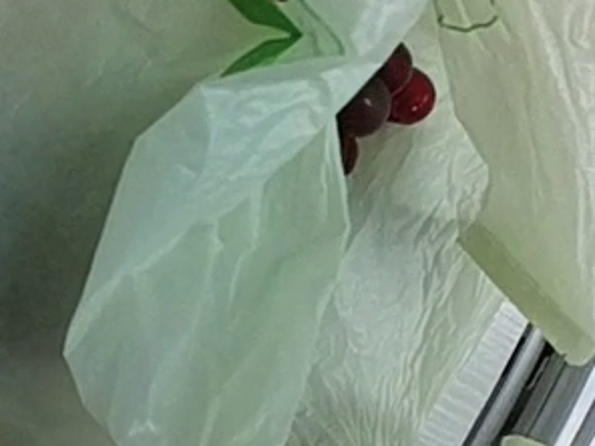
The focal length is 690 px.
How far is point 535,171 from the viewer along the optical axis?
192 millimetres

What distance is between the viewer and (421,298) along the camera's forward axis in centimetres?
25.0

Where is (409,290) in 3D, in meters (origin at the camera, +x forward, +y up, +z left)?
(0.248, -0.025, -0.041)

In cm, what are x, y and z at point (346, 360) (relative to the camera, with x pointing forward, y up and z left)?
(24.1, -4.9, -1.8)

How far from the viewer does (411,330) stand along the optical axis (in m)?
0.250

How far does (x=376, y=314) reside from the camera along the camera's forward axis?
244mm

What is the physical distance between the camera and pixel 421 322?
250 millimetres

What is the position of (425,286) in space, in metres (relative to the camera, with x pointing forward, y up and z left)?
(0.250, -0.023, -0.047)

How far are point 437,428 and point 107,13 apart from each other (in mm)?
190

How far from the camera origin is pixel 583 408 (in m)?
0.259

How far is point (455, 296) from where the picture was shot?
0.829 ft

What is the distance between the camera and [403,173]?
24.0cm

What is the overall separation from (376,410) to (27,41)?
0.176 m

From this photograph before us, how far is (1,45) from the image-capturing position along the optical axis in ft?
0.589
